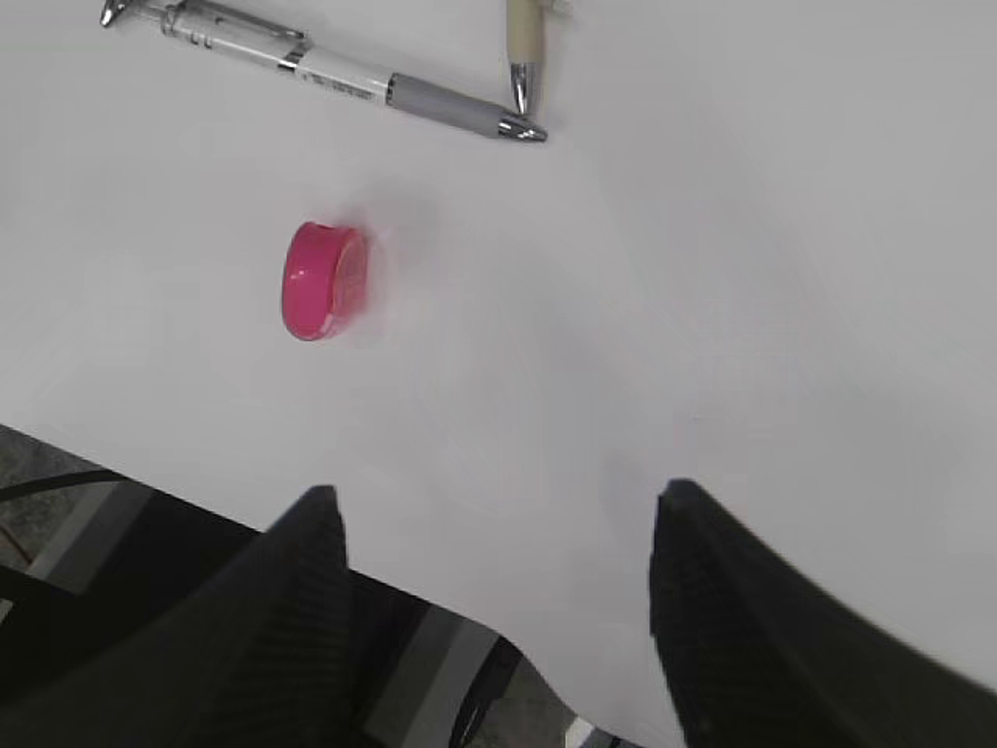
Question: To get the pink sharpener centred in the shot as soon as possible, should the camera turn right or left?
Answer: left

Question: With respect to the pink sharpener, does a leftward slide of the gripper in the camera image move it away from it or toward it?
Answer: toward it

